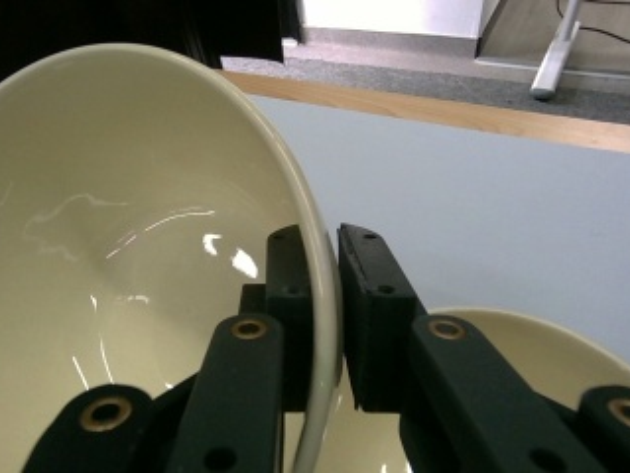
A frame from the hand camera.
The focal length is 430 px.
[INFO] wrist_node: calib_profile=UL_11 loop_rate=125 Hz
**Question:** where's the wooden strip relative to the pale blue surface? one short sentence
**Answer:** The wooden strip runs along the far edge of the pale blue surface.

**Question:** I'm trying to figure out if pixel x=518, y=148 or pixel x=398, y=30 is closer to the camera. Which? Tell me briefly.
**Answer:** That would be pixel x=518, y=148.

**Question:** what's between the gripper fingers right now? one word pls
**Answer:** Bowl

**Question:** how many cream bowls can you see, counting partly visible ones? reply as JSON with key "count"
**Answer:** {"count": 2}

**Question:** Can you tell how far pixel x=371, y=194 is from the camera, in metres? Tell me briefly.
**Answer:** Close to 0.339 m.

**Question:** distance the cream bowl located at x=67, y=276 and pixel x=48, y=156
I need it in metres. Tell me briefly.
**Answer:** About 0.051 m, straight-line.

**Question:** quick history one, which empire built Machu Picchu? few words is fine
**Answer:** The Inca Empire

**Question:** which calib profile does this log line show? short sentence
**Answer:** The calib profile is UL_11.

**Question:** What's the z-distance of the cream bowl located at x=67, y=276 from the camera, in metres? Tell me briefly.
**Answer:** The camera is 0.177 m from the cream bowl located at x=67, y=276.

